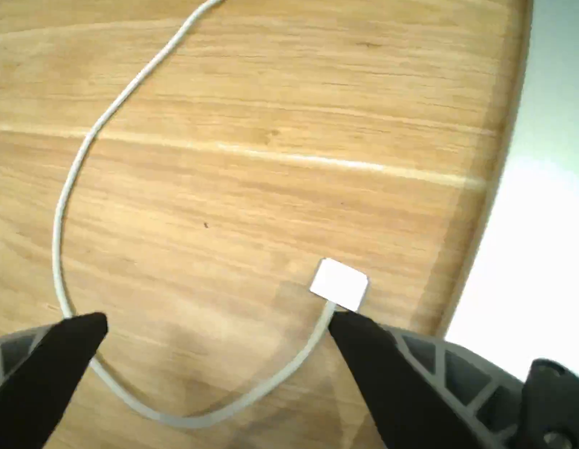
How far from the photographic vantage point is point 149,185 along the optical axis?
16.5 centimetres

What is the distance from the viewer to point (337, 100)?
173 millimetres

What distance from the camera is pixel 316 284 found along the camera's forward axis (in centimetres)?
12.4

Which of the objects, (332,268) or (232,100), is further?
(232,100)

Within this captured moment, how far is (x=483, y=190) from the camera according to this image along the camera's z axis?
0.505ft

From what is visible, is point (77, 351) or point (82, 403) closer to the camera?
point (77, 351)

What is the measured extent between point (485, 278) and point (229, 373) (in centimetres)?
10.0

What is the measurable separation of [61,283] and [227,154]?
4.09 inches

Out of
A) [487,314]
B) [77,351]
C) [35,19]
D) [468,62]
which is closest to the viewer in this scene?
[77,351]

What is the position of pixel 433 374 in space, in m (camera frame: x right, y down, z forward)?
(0.032, 0.033, 0.078)

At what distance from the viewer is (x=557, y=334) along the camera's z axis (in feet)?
0.39

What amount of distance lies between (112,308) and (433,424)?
0.13 m

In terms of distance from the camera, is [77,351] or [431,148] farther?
[431,148]

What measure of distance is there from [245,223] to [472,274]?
0.09 metres

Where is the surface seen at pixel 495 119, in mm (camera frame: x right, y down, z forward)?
(96, -48, 165)

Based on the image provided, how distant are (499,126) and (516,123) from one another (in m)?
0.02

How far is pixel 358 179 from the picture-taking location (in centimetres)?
15.9

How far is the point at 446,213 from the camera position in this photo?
15.2cm

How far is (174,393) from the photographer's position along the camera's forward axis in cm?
13.3

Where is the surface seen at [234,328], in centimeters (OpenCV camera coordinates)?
(-2.1, 4.3, 14.1)

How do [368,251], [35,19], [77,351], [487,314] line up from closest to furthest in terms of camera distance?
[77,351] < [487,314] < [368,251] < [35,19]

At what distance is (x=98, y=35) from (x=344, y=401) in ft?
0.84

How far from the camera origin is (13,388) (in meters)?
0.06
